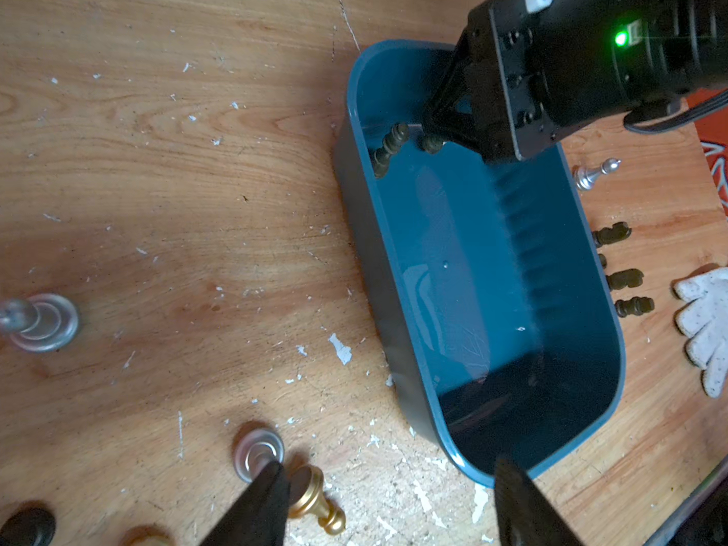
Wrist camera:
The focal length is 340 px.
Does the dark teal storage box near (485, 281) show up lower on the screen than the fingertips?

no

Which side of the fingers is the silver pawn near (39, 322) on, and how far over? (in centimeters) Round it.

left: 15

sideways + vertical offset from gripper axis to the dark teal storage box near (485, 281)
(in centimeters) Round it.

right: 8, down: 4

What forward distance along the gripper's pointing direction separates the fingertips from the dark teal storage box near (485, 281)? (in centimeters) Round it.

19

